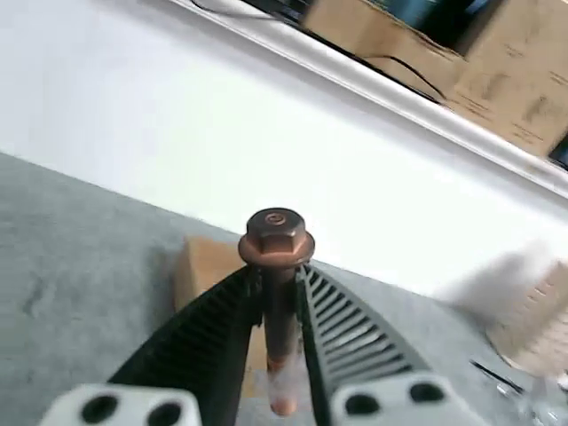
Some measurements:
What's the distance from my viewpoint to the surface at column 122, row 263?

40.2 centimetres

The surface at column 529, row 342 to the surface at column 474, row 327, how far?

8.2 centimetres

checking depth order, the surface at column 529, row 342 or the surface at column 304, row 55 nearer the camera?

the surface at column 304, row 55

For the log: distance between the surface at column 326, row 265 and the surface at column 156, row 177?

26.8 centimetres

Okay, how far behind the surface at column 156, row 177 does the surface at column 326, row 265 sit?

8.6 centimetres

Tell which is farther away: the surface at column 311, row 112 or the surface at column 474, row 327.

the surface at column 474, row 327

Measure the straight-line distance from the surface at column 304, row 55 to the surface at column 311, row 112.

7.3 centimetres

